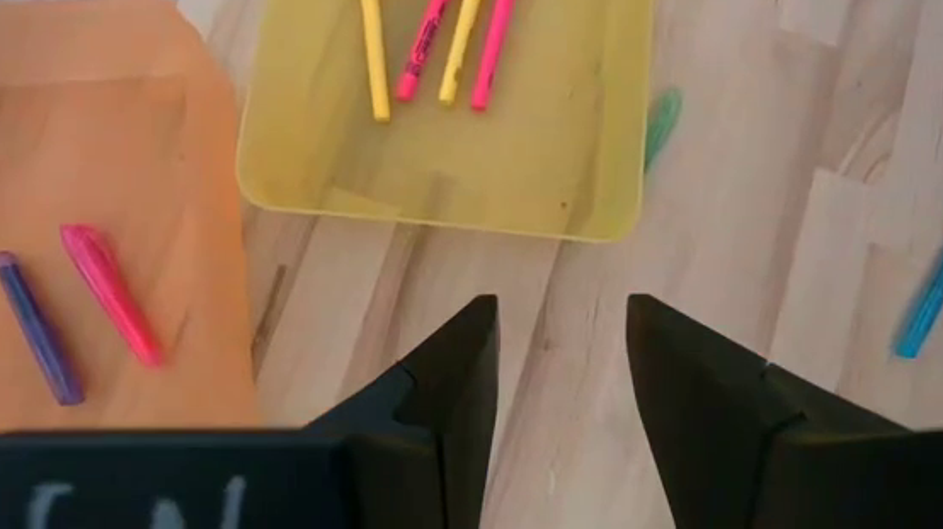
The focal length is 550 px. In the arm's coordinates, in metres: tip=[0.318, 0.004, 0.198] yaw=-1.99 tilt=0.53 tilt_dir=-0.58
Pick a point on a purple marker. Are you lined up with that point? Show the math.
Purple marker: pixel (38, 349)
Where the gripper would land: (502, 326)
Offset right in the image ≈ -0.240 m
Offset up in the image ≈ -0.011 m
Image right, in the arm's axes = (cos(yaw), sin(yaw)) = (cos(-1.99), sin(-1.99)) = (-0.407, -0.913)
Image up, in the arm's axes = (-sin(yaw), cos(yaw)) = (0.913, -0.407)
Move = offset right × image right + offset up × image up = -0.240 × (-0.407, -0.913) + (-0.011) × (0.913, -0.407) = (0.088, 0.224) m
Target = tip + move = (0.318, 0.004) + (0.088, 0.224) = (0.406, 0.228) m
Length of the move = √(0.088² + 0.224²) = 0.241 m
Lined up (within 0.02 m)? 0.241 ≥ 0.02, so no
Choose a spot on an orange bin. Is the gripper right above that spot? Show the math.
Orange bin: pixel (94, 138)
Where the gripper would land: (502, 326)
Offset right in the image ≈ -0.228 m
Offset up in the image ≈ 0.104 m
Image right, in the arm's axes = (cos(yaw), sin(yaw)) = (cos(-1.99), sin(-1.99)) = (-0.407, -0.913)
Image up, in the arm's axes = (-sin(yaw), cos(yaw)) = (0.913, -0.407)
Move = offset right × image right + offset up × image up = -0.228 × (-0.407, -0.913) + 0.104 × (0.913, -0.407) = (0.188, 0.166) m
Target = tip + move = (0.318, 0.004) + (0.188, 0.166) = (0.506, 0.170) m
Length of the move = √(0.188² + 0.166²) = 0.251 m
Lined up (within 0.02 m)? 0.251 ≥ 0.02, so no
